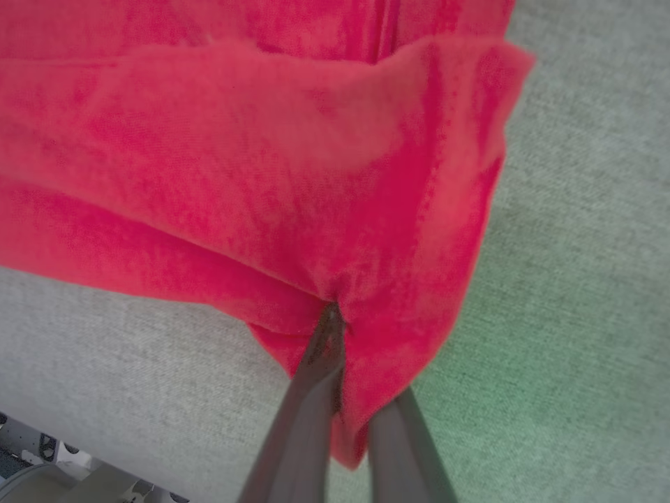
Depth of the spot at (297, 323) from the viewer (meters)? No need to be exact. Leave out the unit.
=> 0.10
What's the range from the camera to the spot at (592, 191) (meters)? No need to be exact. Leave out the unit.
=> 0.08
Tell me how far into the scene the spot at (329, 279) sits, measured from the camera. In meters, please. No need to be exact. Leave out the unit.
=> 0.09
